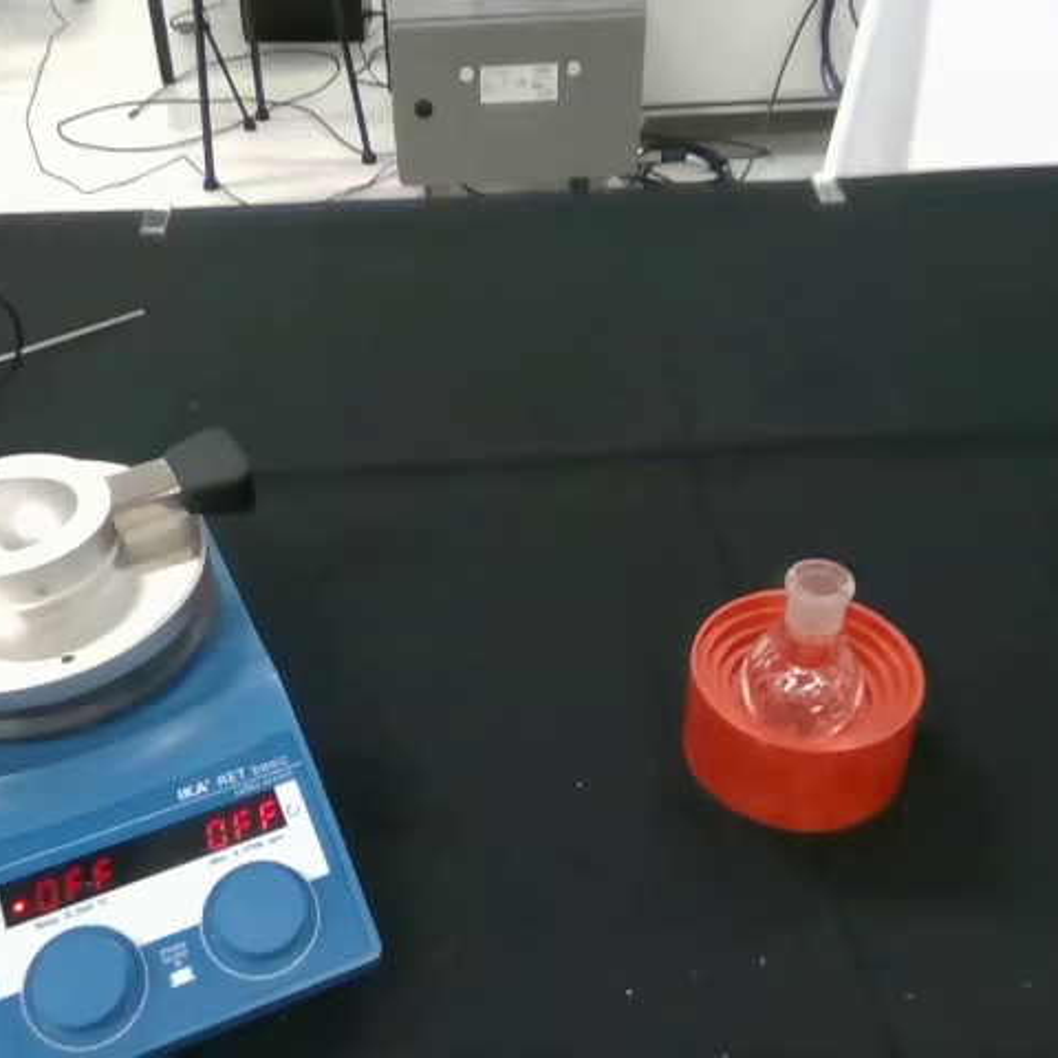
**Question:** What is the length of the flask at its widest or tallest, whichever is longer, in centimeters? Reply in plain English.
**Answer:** Roughly 7.8 centimeters at its longest.

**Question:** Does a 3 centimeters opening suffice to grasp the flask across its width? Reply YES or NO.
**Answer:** NO

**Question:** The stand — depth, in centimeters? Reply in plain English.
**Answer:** Its depth is about 53.1 centimeters.

